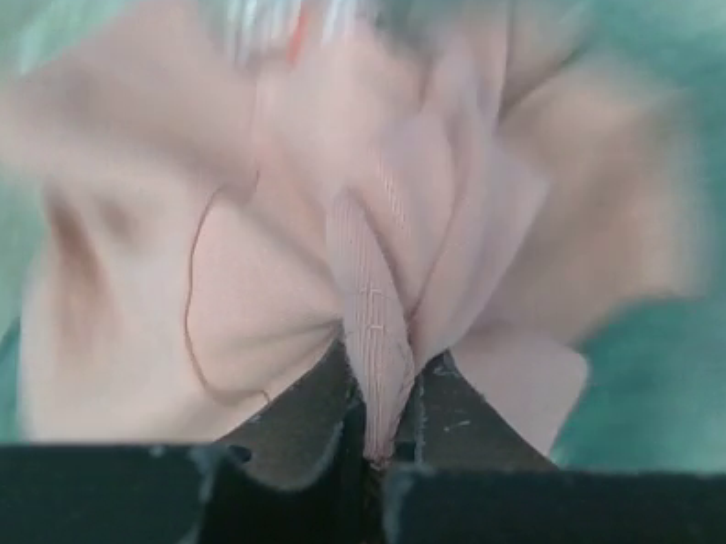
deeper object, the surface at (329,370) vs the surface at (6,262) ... the surface at (6,262)
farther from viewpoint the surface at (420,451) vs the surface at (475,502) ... the surface at (420,451)
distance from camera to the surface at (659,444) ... 14.2 in
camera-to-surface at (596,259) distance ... 13.6 in
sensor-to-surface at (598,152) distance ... 13.4 in
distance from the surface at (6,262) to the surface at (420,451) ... 14.2 in
